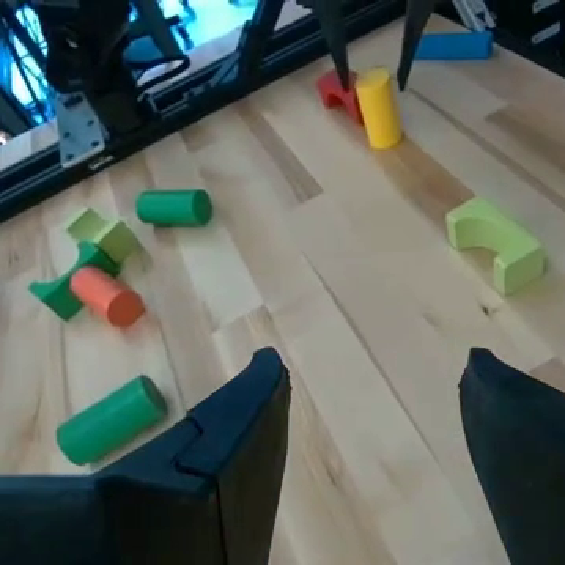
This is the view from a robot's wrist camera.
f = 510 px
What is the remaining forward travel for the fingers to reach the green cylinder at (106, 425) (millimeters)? Close to 169 mm.
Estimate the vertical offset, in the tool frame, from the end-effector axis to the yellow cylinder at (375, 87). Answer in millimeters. For the arm to point straight at the yellow cylinder at (375, 87), its up/down shift in the gripper's own frame is 68 mm up.
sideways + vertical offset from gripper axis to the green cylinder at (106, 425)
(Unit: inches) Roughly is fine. To line the gripper up with the green cylinder at (106, 425) in its own frame, it should move 6 in to the left and 5 in down.
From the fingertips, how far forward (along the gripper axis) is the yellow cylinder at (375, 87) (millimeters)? 339 mm more.
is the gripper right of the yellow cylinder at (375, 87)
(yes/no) no
